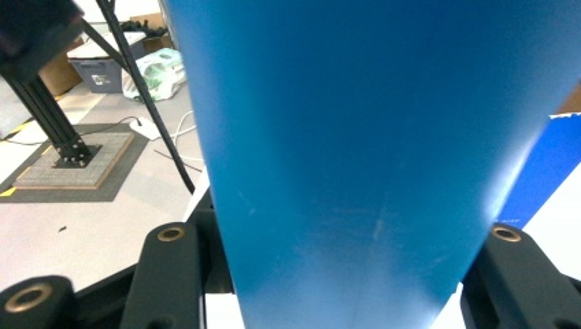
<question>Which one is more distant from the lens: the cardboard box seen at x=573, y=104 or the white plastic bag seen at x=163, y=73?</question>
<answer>The white plastic bag.</answer>
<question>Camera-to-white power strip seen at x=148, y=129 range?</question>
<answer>Approx. 1807 millimeters.</answer>
